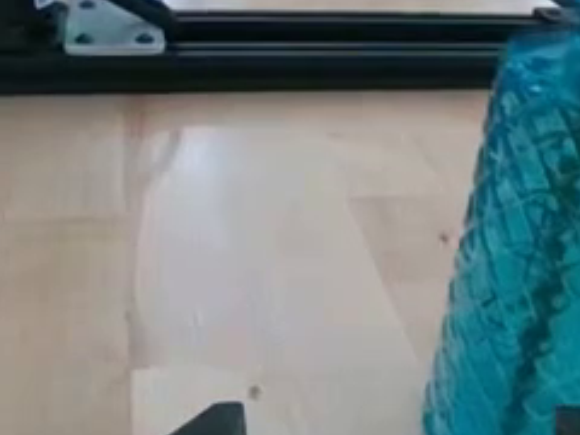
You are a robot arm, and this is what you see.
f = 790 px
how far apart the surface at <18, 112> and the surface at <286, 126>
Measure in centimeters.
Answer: Estimated: 13.0 cm.
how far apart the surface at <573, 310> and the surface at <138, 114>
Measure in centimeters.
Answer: Estimated: 27.1 cm.
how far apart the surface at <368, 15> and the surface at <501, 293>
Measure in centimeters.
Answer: Estimated: 33.6 cm.
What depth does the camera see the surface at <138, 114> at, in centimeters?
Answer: 39.6 cm or so.
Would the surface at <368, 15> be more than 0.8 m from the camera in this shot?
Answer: no
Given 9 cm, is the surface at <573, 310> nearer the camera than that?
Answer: no
